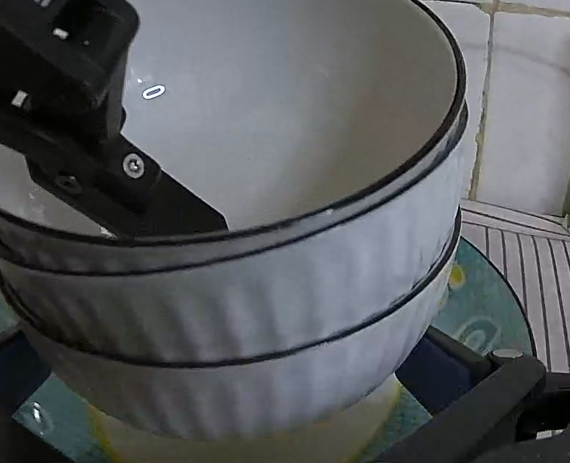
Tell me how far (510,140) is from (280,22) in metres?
0.235

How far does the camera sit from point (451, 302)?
19.9 cm

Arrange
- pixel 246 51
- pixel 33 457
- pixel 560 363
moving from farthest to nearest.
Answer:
pixel 560 363, pixel 246 51, pixel 33 457

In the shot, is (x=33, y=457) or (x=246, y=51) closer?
(x=33, y=457)

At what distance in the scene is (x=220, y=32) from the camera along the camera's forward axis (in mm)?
143

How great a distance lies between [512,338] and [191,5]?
14.4 cm

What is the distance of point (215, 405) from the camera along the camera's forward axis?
0.092m

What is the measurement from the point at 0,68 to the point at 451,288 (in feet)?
0.575

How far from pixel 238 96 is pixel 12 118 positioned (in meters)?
0.077

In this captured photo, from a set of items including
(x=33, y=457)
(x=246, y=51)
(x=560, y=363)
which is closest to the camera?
(x=33, y=457)

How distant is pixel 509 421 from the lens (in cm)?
7.5

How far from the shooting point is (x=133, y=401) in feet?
0.303

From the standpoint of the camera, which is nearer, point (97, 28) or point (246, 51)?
point (97, 28)

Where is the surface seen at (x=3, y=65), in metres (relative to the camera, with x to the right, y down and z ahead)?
(-0.040, -0.023, 0.069)

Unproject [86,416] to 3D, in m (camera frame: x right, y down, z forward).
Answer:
(-0.061, 0.059, 0.159)

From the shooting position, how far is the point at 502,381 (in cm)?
8.3

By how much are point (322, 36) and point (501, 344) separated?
0.115 m

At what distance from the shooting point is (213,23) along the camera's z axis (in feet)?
0.467

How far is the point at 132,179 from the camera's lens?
0.103 metres

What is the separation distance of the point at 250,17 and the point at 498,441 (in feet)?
0.390

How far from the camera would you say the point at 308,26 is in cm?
13.8

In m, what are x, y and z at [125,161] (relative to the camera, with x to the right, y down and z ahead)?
(-0.030, -0.013, 0.100)
